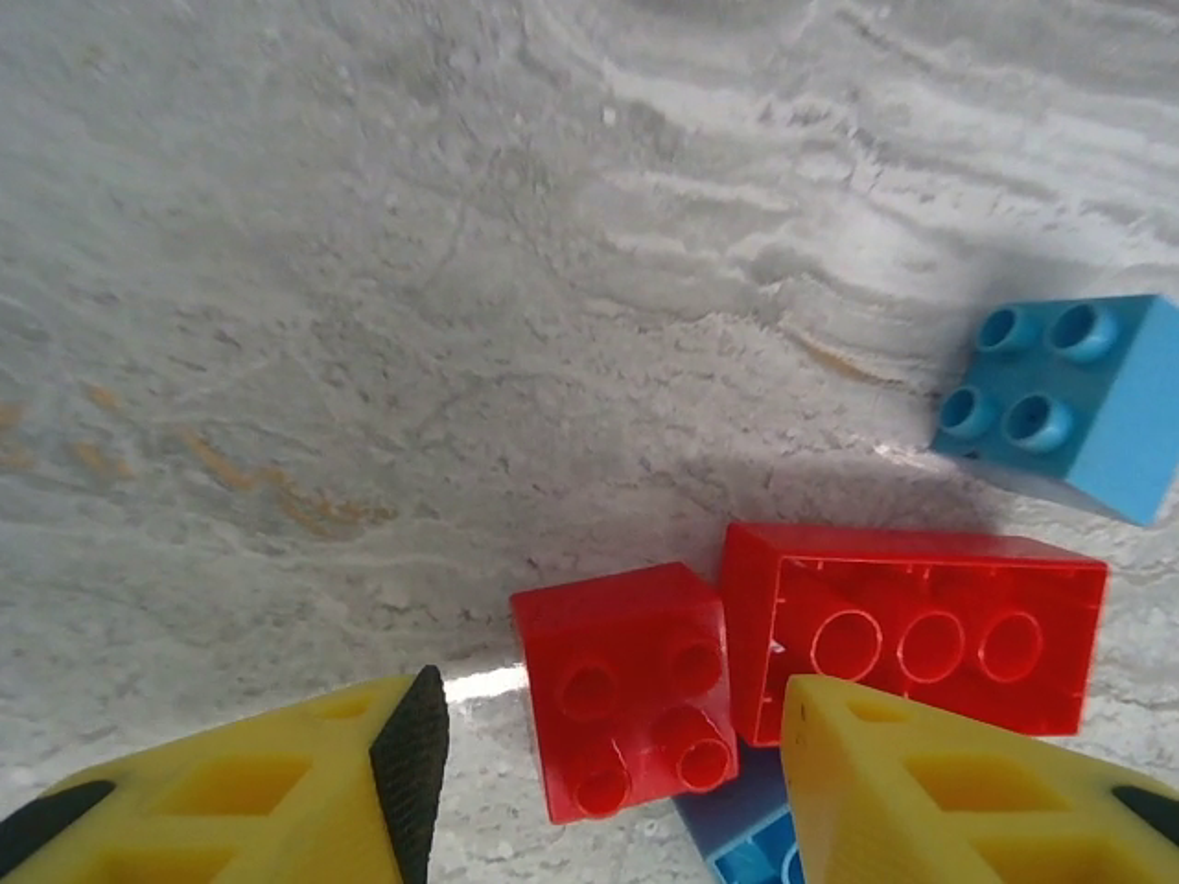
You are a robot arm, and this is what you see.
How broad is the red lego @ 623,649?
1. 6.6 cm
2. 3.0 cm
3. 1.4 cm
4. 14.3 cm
2

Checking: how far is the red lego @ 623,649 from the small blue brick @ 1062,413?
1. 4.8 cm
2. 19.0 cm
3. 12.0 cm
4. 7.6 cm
4

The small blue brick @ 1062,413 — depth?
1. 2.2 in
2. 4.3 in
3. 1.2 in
2

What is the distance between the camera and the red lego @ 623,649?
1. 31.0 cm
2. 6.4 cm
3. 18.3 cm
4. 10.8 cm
4

